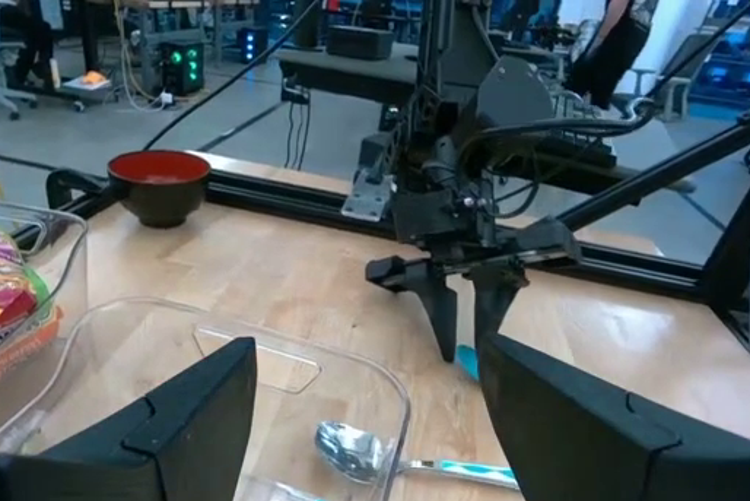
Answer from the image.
- the tray near <286, 358> horizontal side vs hand: left
- fingertip plane to the tray near <286, 358>: 0.24 meters
- the tray near <286, 358> vert. offset from the gripper axis, wrist cam: down: 0.15 meters
